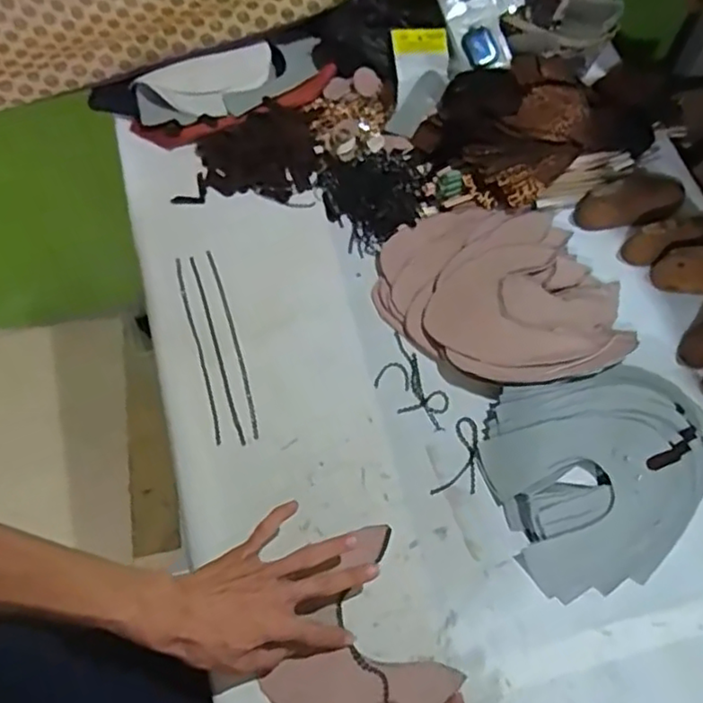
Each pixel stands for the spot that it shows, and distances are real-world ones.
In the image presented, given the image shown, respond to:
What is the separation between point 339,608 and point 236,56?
698 millimetres

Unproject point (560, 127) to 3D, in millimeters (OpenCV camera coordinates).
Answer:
(247, -263, 767)

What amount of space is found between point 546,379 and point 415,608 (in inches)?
10.29

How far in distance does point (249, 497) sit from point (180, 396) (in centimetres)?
13.4

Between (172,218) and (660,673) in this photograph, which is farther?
(172,218)

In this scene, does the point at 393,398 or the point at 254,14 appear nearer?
the point at 393,398

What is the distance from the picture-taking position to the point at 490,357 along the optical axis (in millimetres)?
684

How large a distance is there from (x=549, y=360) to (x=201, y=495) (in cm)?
37.9

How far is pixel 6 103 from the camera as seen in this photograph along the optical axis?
2.733ft

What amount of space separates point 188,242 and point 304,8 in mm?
358

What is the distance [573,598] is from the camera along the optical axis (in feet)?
1.989

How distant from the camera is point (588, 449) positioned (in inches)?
24.64

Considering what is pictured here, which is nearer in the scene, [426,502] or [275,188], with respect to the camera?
[426,502]

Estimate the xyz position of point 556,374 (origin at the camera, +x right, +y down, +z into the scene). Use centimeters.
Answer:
(21.0, 2.4, 66.4)

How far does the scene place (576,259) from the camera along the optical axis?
0.757 meters

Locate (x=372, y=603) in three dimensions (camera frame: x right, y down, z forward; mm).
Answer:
(19, 237, 605)

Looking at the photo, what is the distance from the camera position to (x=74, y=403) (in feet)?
5.205

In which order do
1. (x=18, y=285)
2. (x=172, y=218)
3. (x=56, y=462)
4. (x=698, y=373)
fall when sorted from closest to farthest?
(x=698, y=373) < (x=172, y=218) < (x=56, y=462) < (x=18, y=285)

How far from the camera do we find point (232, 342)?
72.4 centimetres

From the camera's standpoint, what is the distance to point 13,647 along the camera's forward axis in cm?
33.0

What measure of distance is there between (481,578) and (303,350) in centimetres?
30.1

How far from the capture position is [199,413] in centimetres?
67.7

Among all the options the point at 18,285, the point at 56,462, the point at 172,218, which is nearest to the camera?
the point at 172,218
